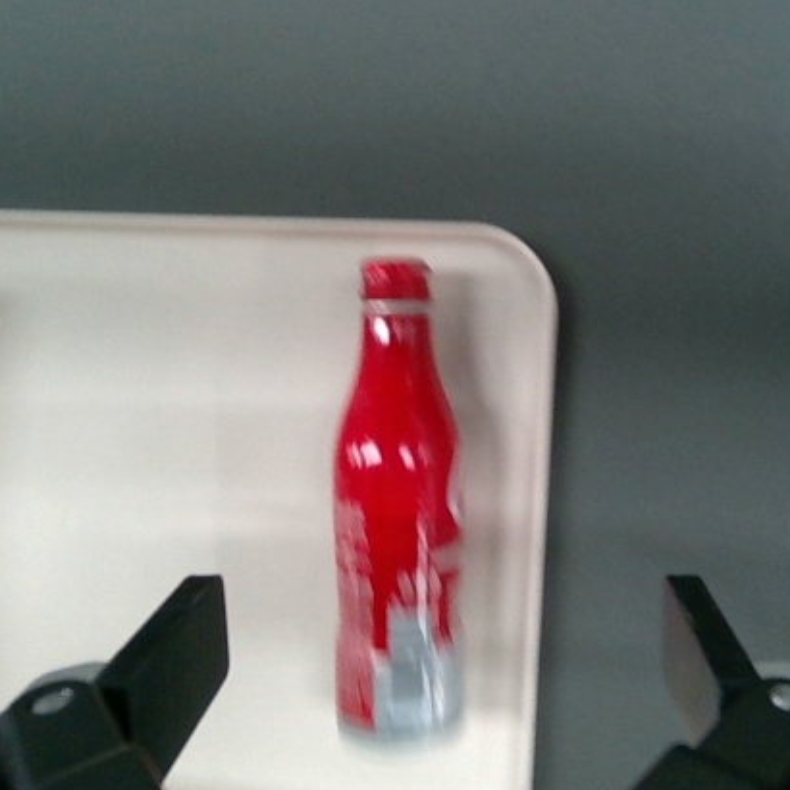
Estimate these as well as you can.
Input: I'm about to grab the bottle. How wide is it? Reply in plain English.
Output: I'd estimate 48 millimeters.
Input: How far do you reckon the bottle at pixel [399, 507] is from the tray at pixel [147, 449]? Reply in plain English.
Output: About 143 millimeters, straight-line.
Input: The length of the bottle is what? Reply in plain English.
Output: 188 millimeters or so.
